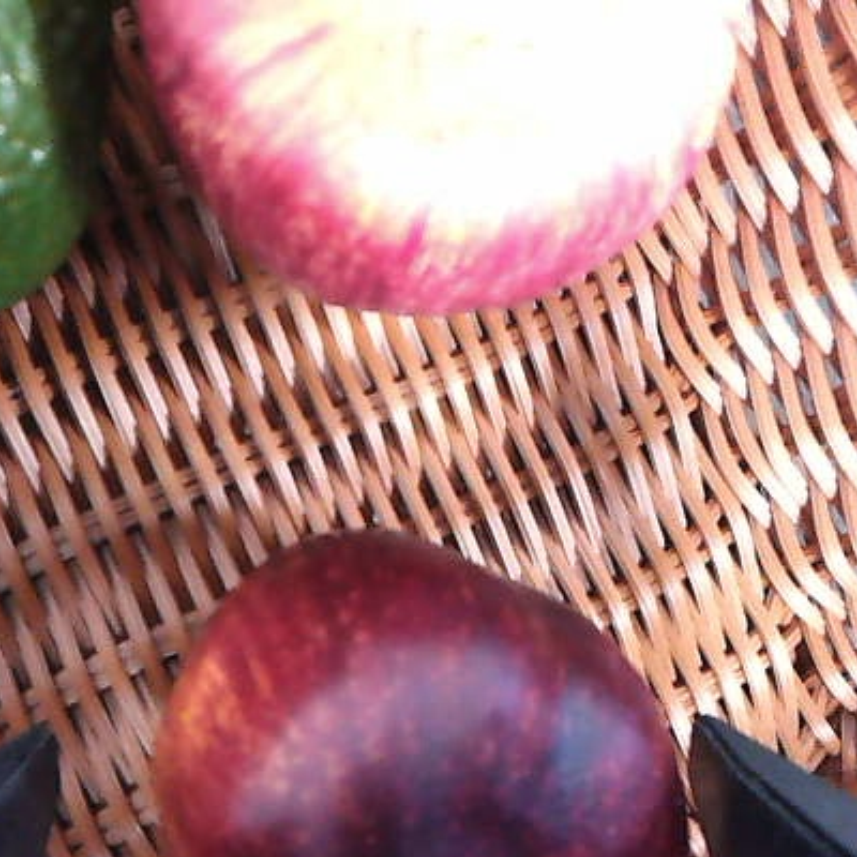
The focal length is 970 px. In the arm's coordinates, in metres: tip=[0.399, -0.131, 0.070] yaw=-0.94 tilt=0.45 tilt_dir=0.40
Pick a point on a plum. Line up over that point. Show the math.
Plum: at (416, 791)
Spot straight below the gripper: (386, 749)
Gap right in the image ≈ 0.001 m
Gap up in the image ≈ -0.001 m
Image right, in the arm's axes = (cos(yaw), sin(yaw)) = (cos(-0.94), sin(-0.94)) = (0.590, -0.808)
Image up, in the arm's axes = (-sin(yaw), cos(yaw)) = (0.808, 0.590)
Move = gap right * image right + gap up * image up = 0.001 * (0.590, -0.808) + (-0.001) * (0.808, 0.590) = (0.000, -0.001) m
New position = tip + move = (0.399, -0.131) + (0.000, -0.001) = (0.399, -0.132) m
Length of the move = sqrt(0.000^2 + (-0.001)^2) = 0.001 m
Lined up before moving (within 0.02 m)? 0.001 < 0.02, so yes
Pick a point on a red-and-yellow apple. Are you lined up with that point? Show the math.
Red-and-yellow apple: at (446, 140)
Spot straight below the gripper: (386, 749)
Gap right in the image ≈ 0.003 m
Gap up in the image ≈ 0.063 m
Image right, in the arm's axes = (cos(yaw), sin(yaw)) = (cos(-0.94), sin(-0.94)) = (0.590, -0.808)
Image up, in the arm's axes = (-sin(yaw), cos(yaw)) = (0.808, 0.590)
Move = gap right * image right + gap up * image up = 0.003 * (0.590, -0.808) + 0.063 * (0.808, 0.590) = (0.053, 0.035) m
New position = tip + move = (0.399, -0.131) + (0.053, 0.035) = (0.452, -0.096) m
Length of the move = sqrt(0.053^2 + 0.035^2) = 0.064 m
Lined up (within 0.02 m)? 0.064 >= 0.02, so no
